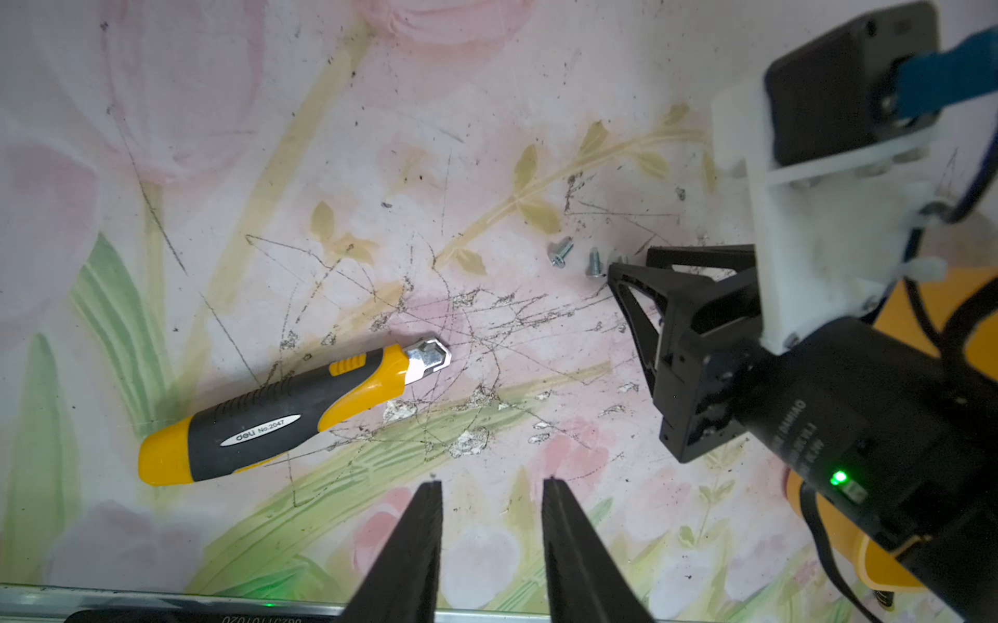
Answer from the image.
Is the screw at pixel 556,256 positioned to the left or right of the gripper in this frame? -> right
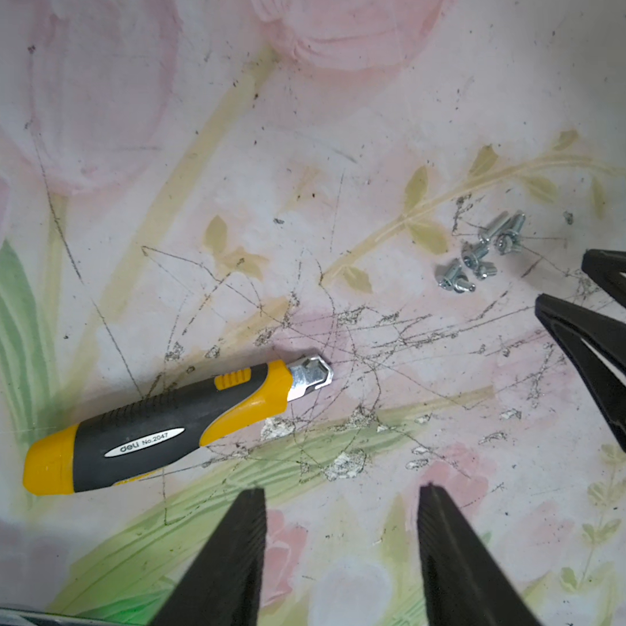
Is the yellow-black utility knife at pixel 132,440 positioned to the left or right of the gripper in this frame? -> left
